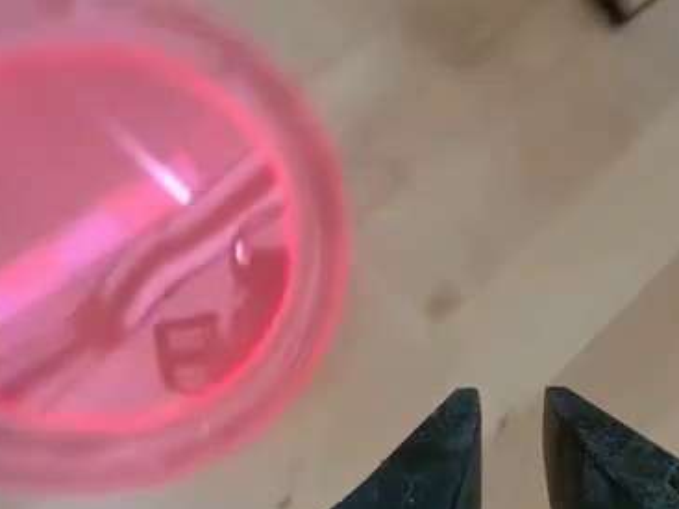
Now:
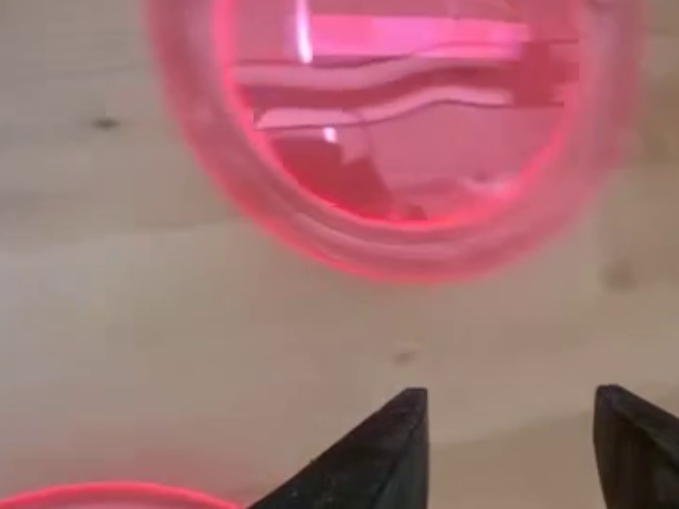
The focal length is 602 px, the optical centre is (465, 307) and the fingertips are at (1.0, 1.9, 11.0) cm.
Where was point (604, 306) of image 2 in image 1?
[441, 334]
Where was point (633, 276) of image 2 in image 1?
[455, 293]
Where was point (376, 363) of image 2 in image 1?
out of view
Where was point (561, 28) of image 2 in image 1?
[230, 147]
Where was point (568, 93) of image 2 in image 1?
[277, 198]
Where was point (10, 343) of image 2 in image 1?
out of view
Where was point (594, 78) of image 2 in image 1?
[287, 169]
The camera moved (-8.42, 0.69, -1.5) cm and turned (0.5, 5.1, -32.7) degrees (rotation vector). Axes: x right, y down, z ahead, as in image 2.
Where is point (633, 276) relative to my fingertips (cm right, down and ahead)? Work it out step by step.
In image 1: (455, 293)
Lens distortion: small
With the camera's turn undone = (455, 293) rotated by (-0.5, -5.1, 32.7) degrees = (412, 280)
Disparity in x = 412 − 633 = -221 px
Pixels from centre = 412 − 465 = -53 px
Depth = (focal length × move right − pixels from centre × move ahead) ÷ disparity = (602 × (-8.42) − (-53) × (-1.5)) ÷ (-221) = (-5068.84 − 79.5) ÷ (-221) = -5148.34 ÷ (-221) = 23.3 cm
Right of the camera = (x − centre x) × depth ÷ focal length = (633 − 465) × 23.3 ÷ 602 = 6.5 cm
Down from the camera = (y − centre y) × depth ÷ focal length = (276 − 307) × 23.3 ÷ 602 = -1.2 cm
Offset = (right, down, depth) − fingertips = (6.5, -1.2, 23.3) − (1.0, 1.9, 11.0) = (5.5, -3.1, 12.3) cm
Would closing now pinch that exact spot? no
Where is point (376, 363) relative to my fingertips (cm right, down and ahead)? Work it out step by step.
In image 1: out of view, so can't triangulate
Depth by eye ≈ 21.7 cm
Right of the camera = (x − centre x) × depth ÷ focal length = (376 − 465) × 21.7 ÷ 602 = -3.2 cm
Down from the camera = (y − centre y) × depth ÷ focal length = (363 − 307) × 21.7 ÷ 602 = 2.0 cm
Offset = (right, down, depth) − fingertips = (-3.2, 2.0, 21.7) − (1.0, 1.9, 11.0) = (-4.2, 0.1, 10.7) cm
Would closing now pinch that exact spot? no
